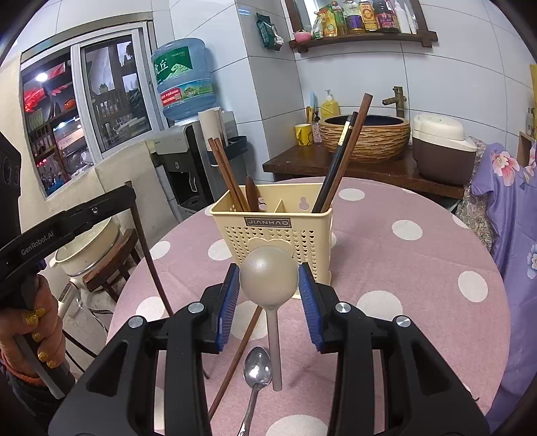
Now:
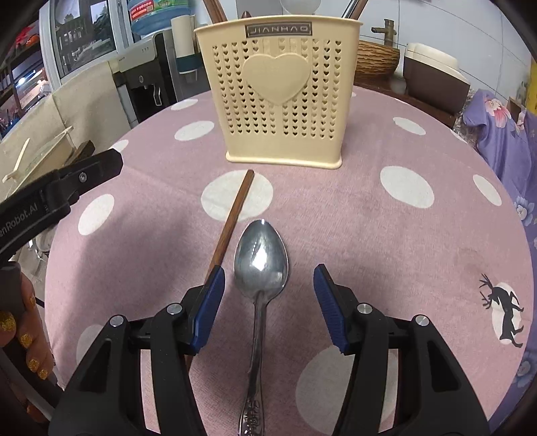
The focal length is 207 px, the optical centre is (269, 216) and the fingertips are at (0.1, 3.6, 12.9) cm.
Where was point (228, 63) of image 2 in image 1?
[237, 239]
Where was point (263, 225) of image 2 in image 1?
[261, 351]
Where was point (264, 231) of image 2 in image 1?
[262, 355]
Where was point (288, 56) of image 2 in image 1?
[277, 240]
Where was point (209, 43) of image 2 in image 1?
[222, 224]
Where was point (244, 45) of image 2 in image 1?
[246, 230]
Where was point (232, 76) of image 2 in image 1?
[242, 247]
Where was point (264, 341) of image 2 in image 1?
[255, 408]
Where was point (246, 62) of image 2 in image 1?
[249, 240]
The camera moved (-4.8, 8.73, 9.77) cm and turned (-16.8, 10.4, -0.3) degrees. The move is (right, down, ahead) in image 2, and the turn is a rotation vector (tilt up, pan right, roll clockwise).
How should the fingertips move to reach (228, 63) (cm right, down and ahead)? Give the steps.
Same point in image 1: (237, 239)
Lens distortion: too large to triangulate
Depth ≈ 14.0 cm
Right of the camera ≈ -3.5 cm
Down from the camera ≈ -13.2 cm
Offset = (right, down, depth) - fingertips = (-3.5, -13.2, 14.0) - (0.1, 3.6, 12.9) = (-3.6, -16.8, 1.1) cm
Between the fingers? no
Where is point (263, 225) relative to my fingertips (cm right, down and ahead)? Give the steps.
Same point in image 1: (261, 351)
Lens distortion: too large to triangulate
Depth ≈ 14.2 cm
Right of the camera = (x - centre x) * depth / focal length = (263 - 269) * 14.2 / 207 = -0.4 cm
Down from the camera = (y - centre y) * depth / focal length = (225 - 216) * 14.2 / 207 = 0.6 cm
Offset = (right, down, depth) - fingertips = (-0.4, 0.6, 14.2) - (0.1, 3.6, 12.9) = (-0.5, -3.0, 1.3) cm
Between the fingers? no
